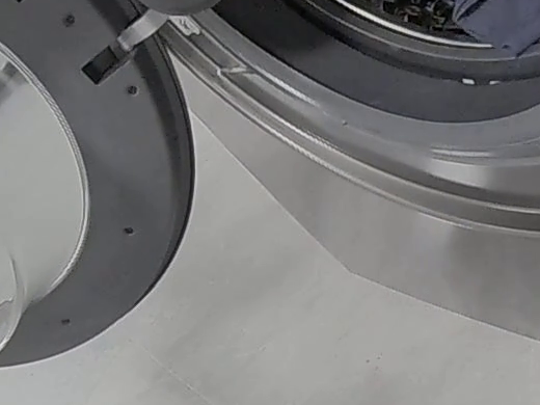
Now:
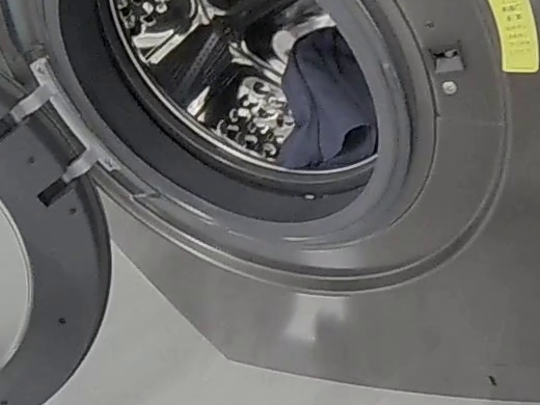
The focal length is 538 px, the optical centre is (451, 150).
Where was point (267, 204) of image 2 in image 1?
[410, 91]
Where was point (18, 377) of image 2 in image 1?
[79, 294]
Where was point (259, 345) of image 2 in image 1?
[388, 260]
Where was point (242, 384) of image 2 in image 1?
[363, 303]
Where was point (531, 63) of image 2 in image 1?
out of view
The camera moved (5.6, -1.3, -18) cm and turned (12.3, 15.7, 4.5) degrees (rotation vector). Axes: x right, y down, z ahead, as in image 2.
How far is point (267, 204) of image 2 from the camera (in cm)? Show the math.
Same point in image 1: (410, 91)
Lens distortion: too large to triangulate
Depth ~ 49.6 cm
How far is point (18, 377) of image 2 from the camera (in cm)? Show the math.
Same point in image 1: (79, 294)
Lens distortion: too large to triangulate
Depth ~ 44.6 cm
